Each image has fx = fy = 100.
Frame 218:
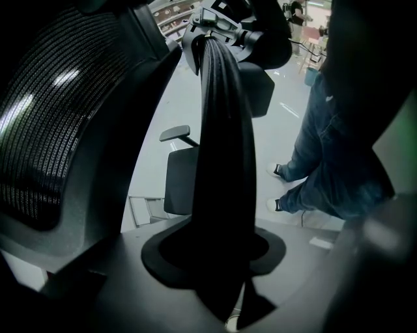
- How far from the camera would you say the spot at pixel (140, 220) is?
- It's roughly 20.4 inches from the lens.
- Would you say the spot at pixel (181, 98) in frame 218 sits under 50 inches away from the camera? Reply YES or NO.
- NO
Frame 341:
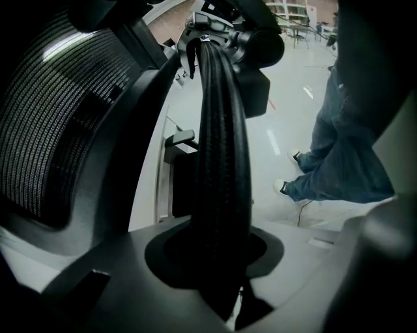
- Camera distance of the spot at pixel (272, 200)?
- Close to 33.2 inches.
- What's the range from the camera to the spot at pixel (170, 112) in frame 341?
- The depth is 82.8 inches.
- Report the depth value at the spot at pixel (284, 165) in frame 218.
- Roughly 31.6 inches.
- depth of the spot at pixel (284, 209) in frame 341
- Maybe 30.3 inches.
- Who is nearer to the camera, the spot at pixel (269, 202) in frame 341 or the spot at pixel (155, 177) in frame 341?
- The nearer one is the spot at pixel (155, 177) in frame 341.
